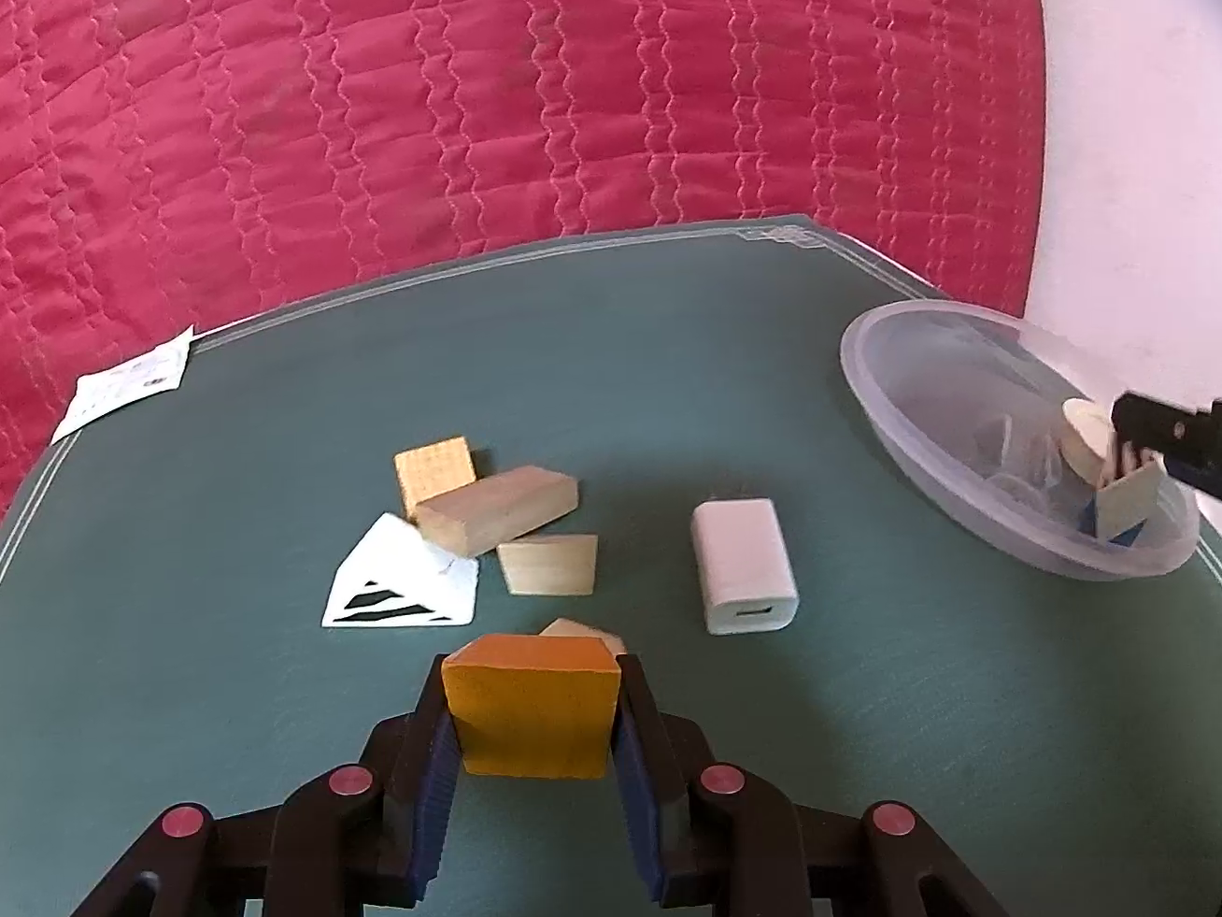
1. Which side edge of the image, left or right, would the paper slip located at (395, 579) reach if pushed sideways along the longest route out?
Right
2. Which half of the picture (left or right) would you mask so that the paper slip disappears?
Left
